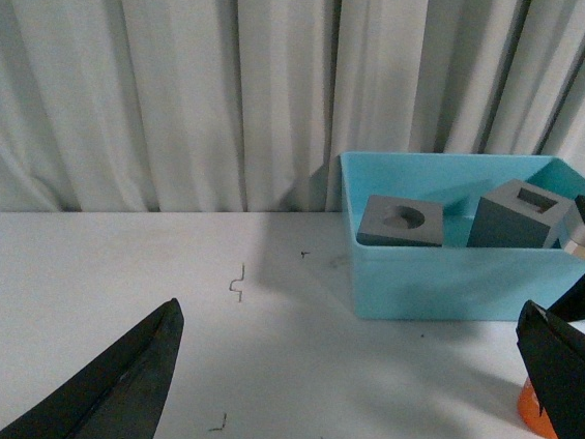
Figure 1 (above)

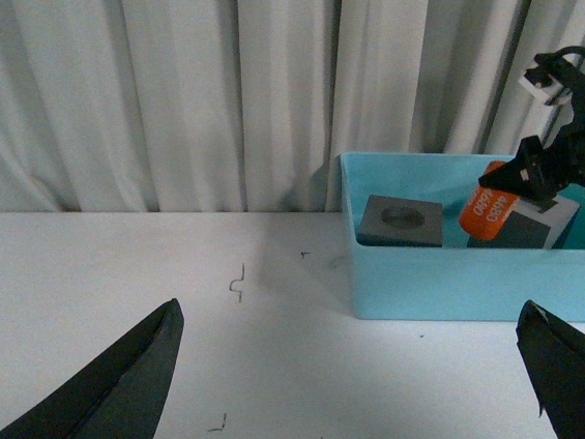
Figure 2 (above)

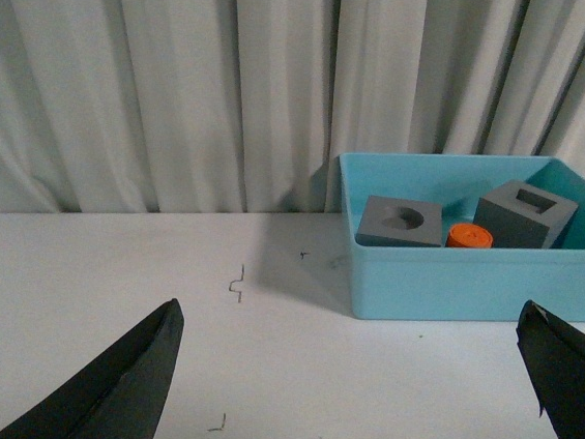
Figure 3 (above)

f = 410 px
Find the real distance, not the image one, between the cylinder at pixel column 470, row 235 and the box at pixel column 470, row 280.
The box at pixel column 470, row 280 lies at a distance from the cylinder at pixel column 470, row 235 of about 7.4 centimetres.
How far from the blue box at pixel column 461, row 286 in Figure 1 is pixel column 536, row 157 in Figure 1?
The direct distance between pixel column 536, row 157 in Figure 1 and the blue box at pixel column 461, row 286 in Figure 1 works out to 29.1 centimetres.
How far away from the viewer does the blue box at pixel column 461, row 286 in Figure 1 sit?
The z-distance from the camera to the blue box at pixel column 461, row 286 in Figure 1 is 41.7 centimetres.
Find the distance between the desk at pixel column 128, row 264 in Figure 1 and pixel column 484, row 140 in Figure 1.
From the desk at pixel column 128, row 264 in Figure 1 to pixel column 484, row 140 in Figure 1 it is 52.6 centimetres.
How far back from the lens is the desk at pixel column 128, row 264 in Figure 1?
Looking through the camera, the desk at pixel column 128, row 264 in Figure 1 is about 53.9 centimetres away.
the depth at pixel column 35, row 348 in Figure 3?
Judging by eye, pixel column 35, row 348 in Figure 3 is 42.6 centimetres from the camera.
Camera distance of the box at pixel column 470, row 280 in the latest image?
The box at pixel column 470, row 280 in the latest image has a depth from the camera of 41.2 centimetres.
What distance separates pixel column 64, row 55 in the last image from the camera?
Pixel column 64, row 55 in the last image has a depth from the camera of 50.0 centimetres.
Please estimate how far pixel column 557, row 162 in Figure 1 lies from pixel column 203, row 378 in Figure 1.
Measured point to point, pixel column 557, row 162 in Figure 1 and pixel column 203, row 378 in Figure 1 are 54.9 centimetres apart.
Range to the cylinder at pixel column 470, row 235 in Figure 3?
The distance from the camera to the cylinder at pixel column 470, row 235 in Figure 3 is 46.7 centimetres.
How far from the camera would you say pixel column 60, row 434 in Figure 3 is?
The range from the camera to pixel column 60, row 434 in Figure 3 is 6.2 centimetres.
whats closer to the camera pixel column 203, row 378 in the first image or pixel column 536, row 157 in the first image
Checking pixel column 203, row 378 in the first image against pixel column 536, row 157 in the first image, the one with less depth is pixel column 203, row 378 in the first image.
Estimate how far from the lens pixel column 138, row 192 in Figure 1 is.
Relative to the camera, pixel column 138, row 192 in Figure 1 sits at a depth of 63.2 centimetres.
